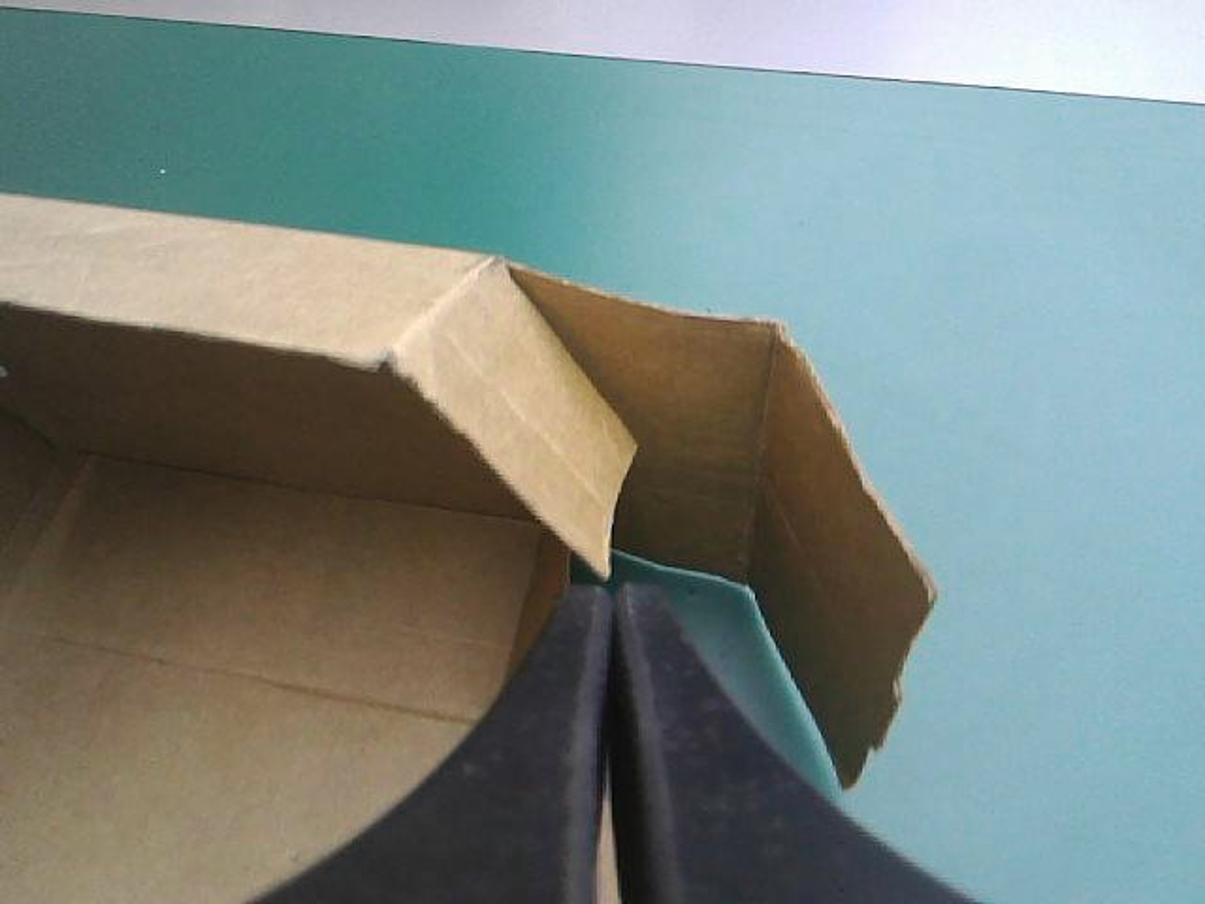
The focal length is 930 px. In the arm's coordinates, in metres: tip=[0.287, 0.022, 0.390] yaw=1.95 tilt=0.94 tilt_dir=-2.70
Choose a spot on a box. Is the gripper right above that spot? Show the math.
Box: pixel (215, 560)
Going straight down, the gripper lands at: (662, 900)
Offset right in the image ≈ -0.216 m
Offset up in the image ≈ 0.145 m
Image right, in the arm's axes = (cos(yaw), sin(yaw)) = (cos(1.95), sin(1.95)) = (-0.370, 0.929)
Image up, in the arm's axes = (-sin(yaw), cos(yaw)) = (-0.929, -0.370)
Move = offset right × image right + offset up × image up = -0.216 × (-0.370, 0.929) + 0.145 × (-0.929, -0.370) = (-0.055, -0.254) m
Goal = tip + move = (0.287, 0.022) + (-0.055, -0.254) = (0.232, -0.232) m
Length of the move = √((-0.055)² + (-0.254)²) = 0.260 m
Lined up (within 0.02 m)? 0.260 ≥ 0.02, so no
